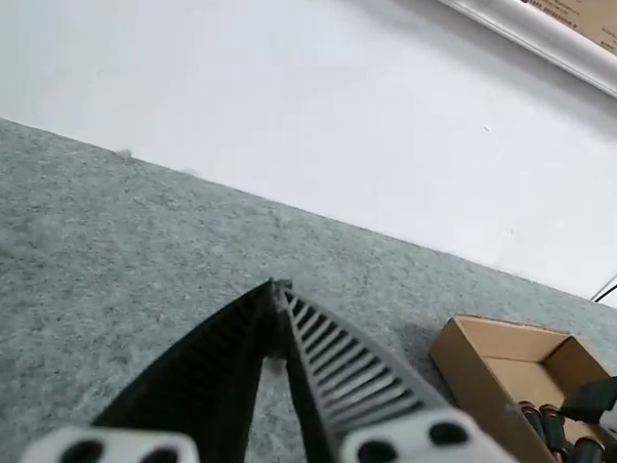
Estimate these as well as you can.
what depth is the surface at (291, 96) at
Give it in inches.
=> 17.4 inches
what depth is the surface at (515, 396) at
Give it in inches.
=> 14.9 inches
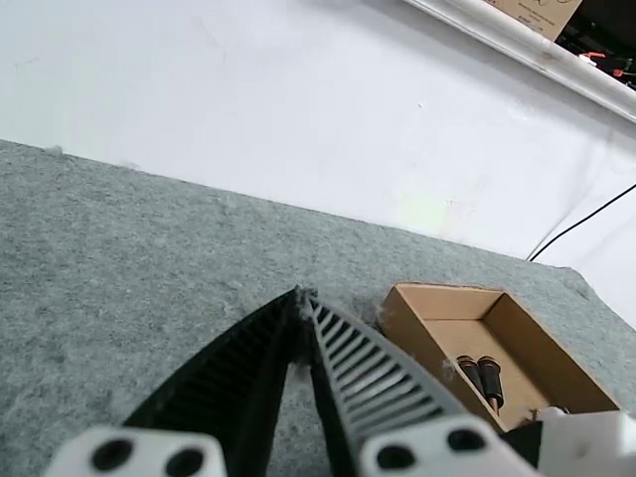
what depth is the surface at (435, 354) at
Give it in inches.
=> 12.7 inches
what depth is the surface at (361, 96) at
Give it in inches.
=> 18.8 inches
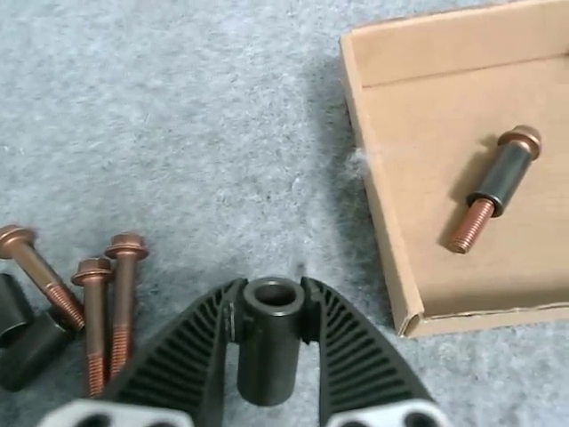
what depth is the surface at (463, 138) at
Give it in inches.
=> 8.7 inches
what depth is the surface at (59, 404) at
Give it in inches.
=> 7.1 inches
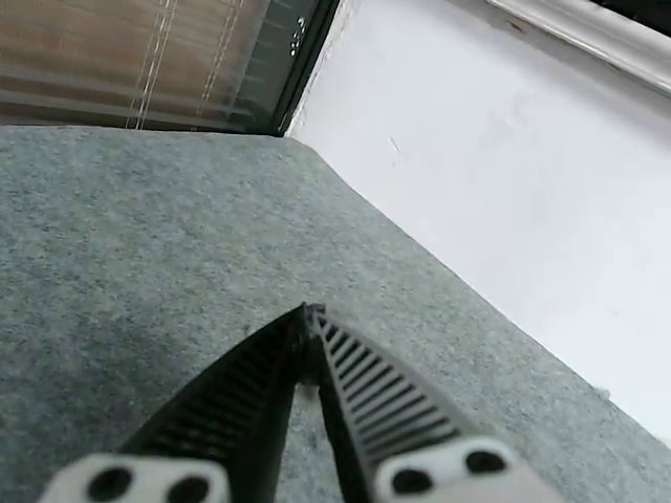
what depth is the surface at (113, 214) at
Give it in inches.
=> 13.5 inches
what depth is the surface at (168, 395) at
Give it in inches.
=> 9.6 inches
